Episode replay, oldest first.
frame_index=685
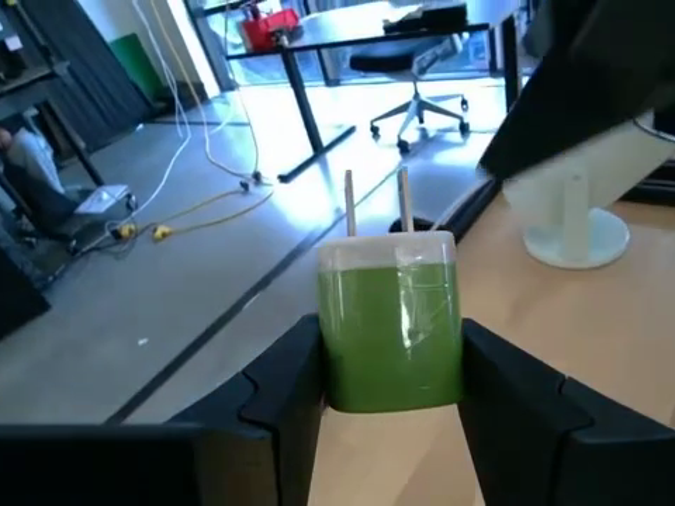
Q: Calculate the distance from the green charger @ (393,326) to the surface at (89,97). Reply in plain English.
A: 4.99 m
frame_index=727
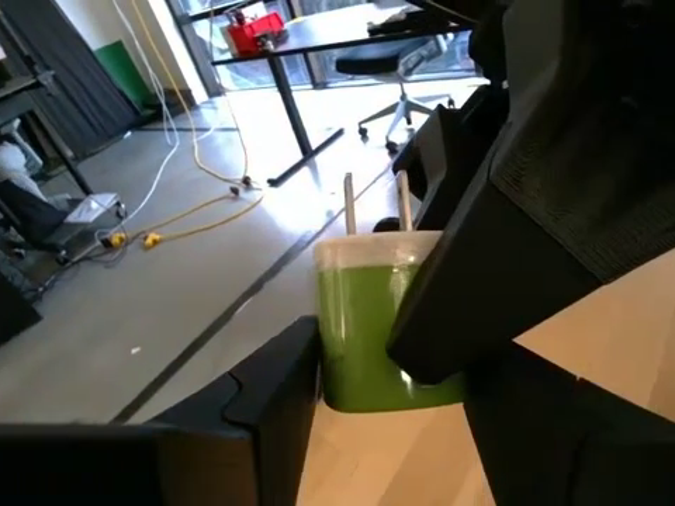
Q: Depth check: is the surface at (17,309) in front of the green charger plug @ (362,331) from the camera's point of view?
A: No
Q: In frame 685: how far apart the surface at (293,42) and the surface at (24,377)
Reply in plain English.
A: ~2.01 m
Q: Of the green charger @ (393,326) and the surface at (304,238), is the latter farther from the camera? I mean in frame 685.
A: Yes
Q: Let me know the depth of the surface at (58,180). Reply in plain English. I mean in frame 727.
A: About 3.64 m from the camera.
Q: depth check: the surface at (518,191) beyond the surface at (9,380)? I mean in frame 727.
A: No
